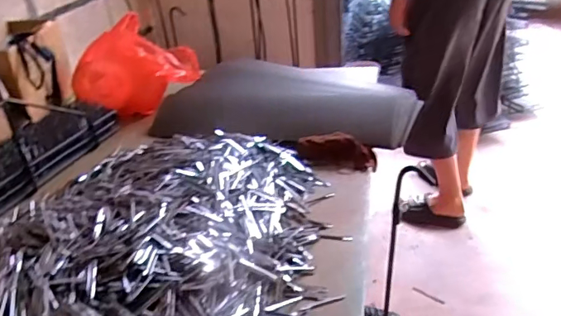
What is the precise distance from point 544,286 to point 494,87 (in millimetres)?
621

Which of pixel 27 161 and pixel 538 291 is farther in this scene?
pixel 538 291

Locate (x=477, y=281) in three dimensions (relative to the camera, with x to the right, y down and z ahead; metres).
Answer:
(0.585, 0.367, 1.442)

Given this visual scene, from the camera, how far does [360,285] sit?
2.331 feet

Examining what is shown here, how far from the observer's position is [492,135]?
1936mm

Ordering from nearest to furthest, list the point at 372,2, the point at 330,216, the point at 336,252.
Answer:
the point at 336,252, the point at 330,216, the point at 372,2

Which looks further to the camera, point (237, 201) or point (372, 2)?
point (372, 2)

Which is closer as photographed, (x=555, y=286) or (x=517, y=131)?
(x=555, y=286)

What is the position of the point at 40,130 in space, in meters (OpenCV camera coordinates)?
(-0.535, -0.062, 1.087)

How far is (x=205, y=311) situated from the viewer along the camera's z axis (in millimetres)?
660

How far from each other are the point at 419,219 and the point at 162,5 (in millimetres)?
1230

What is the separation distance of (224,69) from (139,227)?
0.808 metres

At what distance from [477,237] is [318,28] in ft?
3.413

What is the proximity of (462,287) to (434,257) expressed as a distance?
136mm

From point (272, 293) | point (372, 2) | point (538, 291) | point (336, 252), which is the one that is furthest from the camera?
point (372, 2)

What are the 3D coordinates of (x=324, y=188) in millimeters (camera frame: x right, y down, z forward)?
(86, 59, 947)

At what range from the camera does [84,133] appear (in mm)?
1160

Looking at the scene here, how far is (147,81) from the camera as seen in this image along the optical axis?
4.371ft

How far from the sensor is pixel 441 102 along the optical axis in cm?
144.7

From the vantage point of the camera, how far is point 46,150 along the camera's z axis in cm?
107.1

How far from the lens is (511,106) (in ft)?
6.984

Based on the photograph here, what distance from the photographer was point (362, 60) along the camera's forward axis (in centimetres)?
259.6

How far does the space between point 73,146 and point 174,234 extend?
53.8cm
